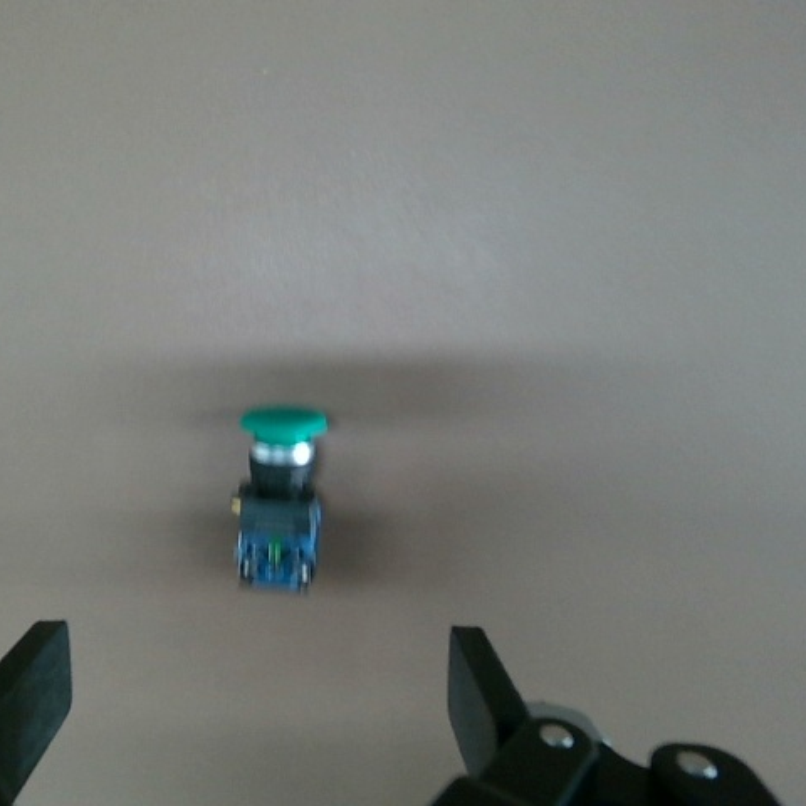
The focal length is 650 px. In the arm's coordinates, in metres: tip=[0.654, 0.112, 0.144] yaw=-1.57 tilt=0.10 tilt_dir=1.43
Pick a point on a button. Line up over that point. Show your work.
Button: pixel (277, 494)
Spot straight below the gripper: (307, 514)
Offset right in the picture ~ -0.014 m
Offset up in the picture ~ 0.008 m
Picture right, in the arm's axes = (cos(yaw), sin(yaw)) = (cos(-1.57), sin(-1.57)) = (0.001, -1.000)
Picture up, in the arm's axes = (-sin(yaw), cos(yaw)) = (1.000, 0.001)
Move = offset right * picture right + offset up * picture up = -0.014 * (0.001, -1.000) + 0.008 * (1.000, 0.001) = (0.008, 0.014) m
Goal = tip + move = (0.654, 0.112) + (0.008, 0.014) = (0.662, 0.126) m
Length of the move = sqrt(0.008**2 + 0.014**2) = 0.016 m
Lined up before the move (within 0.02 m)? 0.016 < 0.02, so yes
